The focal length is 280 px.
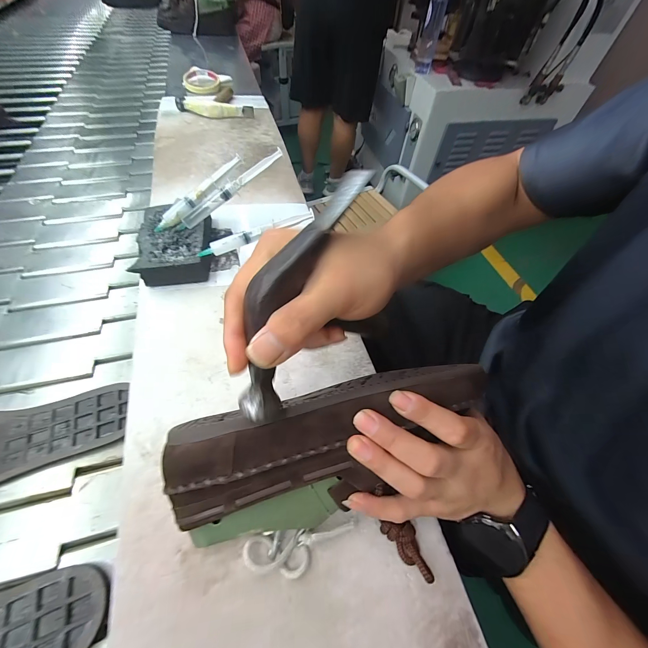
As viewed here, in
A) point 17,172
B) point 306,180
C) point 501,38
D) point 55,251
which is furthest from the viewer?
point 306,180

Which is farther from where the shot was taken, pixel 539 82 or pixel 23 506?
pixel 539 82

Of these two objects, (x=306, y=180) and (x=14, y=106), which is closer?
(x=14, y=106)

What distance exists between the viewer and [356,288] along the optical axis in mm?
165

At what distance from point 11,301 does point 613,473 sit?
699 millimetres

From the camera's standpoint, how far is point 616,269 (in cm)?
22.4

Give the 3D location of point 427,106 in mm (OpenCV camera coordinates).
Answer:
(417, -873, 1137)

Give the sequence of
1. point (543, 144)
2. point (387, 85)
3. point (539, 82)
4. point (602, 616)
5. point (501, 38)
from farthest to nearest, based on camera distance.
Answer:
point (387, 85) > point (539, 82) > point (501, 38) > point (543, 144) > point (602, 616)

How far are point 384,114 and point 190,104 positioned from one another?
104.8 cm

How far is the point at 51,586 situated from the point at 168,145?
65.4cm

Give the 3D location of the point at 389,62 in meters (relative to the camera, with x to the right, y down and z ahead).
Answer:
(0.301, -1.191, 1.290)

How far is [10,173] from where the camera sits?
1.904 feet

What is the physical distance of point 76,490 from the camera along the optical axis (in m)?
0.280

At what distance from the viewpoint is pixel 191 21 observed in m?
1.046

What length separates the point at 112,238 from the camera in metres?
0.486

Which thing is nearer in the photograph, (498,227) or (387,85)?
(498,227)

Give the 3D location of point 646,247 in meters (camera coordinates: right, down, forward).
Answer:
(0.235, -0.056, 0.206)

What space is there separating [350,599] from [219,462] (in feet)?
0.464

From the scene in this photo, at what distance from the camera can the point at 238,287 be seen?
17.4 cm

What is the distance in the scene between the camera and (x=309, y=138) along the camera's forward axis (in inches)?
63.56

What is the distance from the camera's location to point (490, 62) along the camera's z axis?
3.452 ft

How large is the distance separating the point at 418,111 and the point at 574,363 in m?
1.304

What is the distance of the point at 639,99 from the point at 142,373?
1.615 feet
